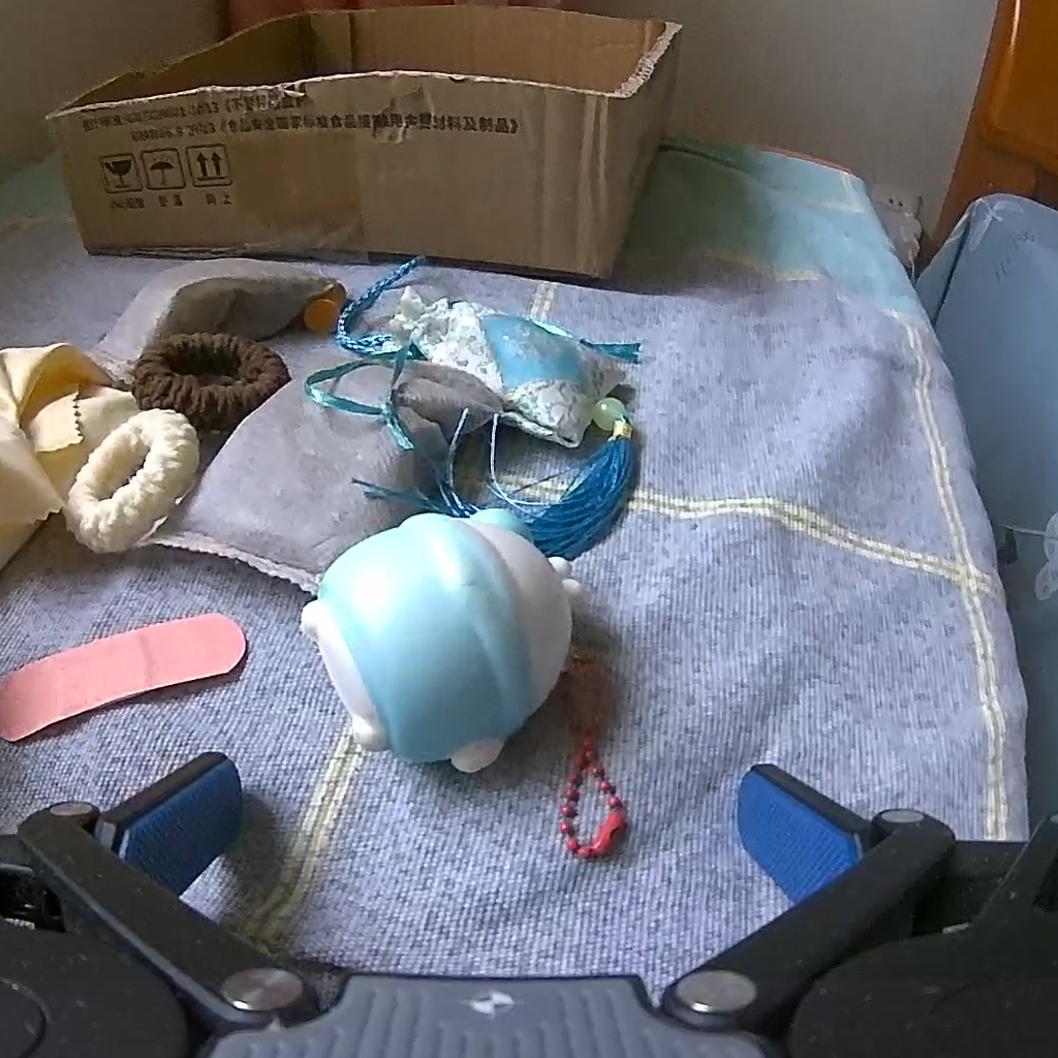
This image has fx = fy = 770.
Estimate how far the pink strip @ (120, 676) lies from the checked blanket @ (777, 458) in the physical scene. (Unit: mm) 187mm.
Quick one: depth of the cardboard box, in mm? 257mm.
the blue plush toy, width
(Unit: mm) 46mm.
